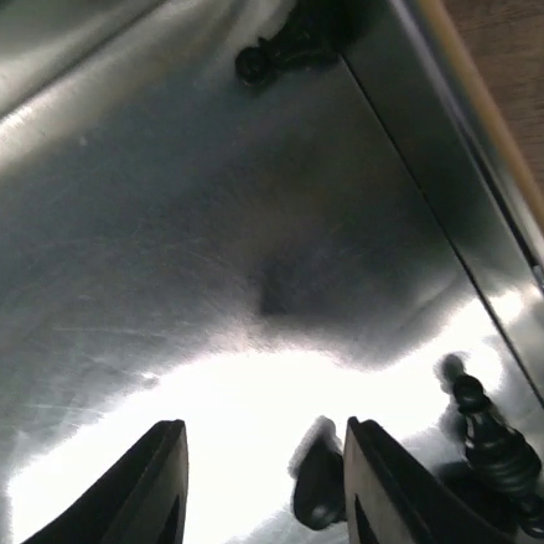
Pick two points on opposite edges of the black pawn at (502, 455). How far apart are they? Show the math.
True size ≈ 1.5 cm
Edge pixels: (478, 475), (524, 439)
Size in pixels = √((524 − 478)² + (475 − 439)²) = 58 px
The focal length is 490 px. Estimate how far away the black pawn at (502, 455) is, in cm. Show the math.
Distance from the camera = focal length × true size / size in pixels = 490 × 1.5 / 58 = 12.7 cm
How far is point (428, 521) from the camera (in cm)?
5.8
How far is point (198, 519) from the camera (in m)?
0.14
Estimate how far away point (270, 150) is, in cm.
11.8
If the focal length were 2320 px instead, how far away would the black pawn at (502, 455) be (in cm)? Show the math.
Distance from the camera = focal length × true size / size in pixels = 2320 × 1.5 / 58 = 60.0 cm
